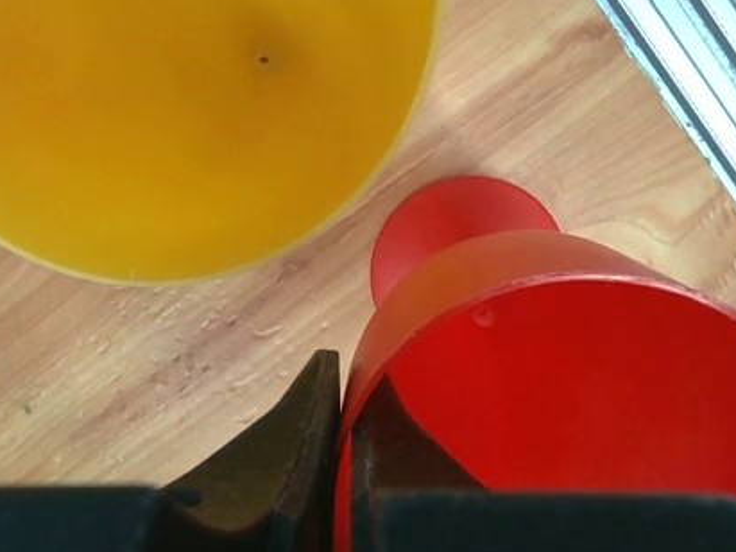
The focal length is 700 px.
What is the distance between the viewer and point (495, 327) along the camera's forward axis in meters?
0.19

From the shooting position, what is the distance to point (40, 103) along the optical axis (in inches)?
5.07

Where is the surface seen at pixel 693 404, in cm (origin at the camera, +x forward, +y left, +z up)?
(13.8, -6.6, -2.6)

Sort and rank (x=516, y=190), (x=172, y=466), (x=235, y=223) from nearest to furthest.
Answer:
(x=235, y=223) → (x=516, y=190) → (x=172, y=466)

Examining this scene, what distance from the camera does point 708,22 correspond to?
11.61 inches

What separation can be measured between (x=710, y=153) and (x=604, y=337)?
16.4 centimetres

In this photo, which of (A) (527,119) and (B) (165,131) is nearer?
(B) (165,131)

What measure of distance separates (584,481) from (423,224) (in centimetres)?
12.1

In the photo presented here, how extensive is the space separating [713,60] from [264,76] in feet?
0.67

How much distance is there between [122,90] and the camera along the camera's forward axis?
0.15 m

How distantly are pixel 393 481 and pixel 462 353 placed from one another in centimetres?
10.8

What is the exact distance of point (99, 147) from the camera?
135mm

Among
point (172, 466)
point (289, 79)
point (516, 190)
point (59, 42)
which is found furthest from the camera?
point (172, 466)

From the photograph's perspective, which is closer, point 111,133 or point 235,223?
point 235,223

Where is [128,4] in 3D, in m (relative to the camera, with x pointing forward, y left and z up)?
(0.157, 0.054, 0.061)

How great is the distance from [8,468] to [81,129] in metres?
0.21

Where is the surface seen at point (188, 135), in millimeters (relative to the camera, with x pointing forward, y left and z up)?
(159, 41, 32)

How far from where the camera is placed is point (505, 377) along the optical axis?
0.18m

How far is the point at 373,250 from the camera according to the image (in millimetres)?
267

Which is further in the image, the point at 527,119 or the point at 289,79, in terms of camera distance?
the point at 527,119

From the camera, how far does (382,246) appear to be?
0.26 m

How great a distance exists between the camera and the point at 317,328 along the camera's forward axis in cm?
27.3

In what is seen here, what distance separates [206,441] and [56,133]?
0.18 meters
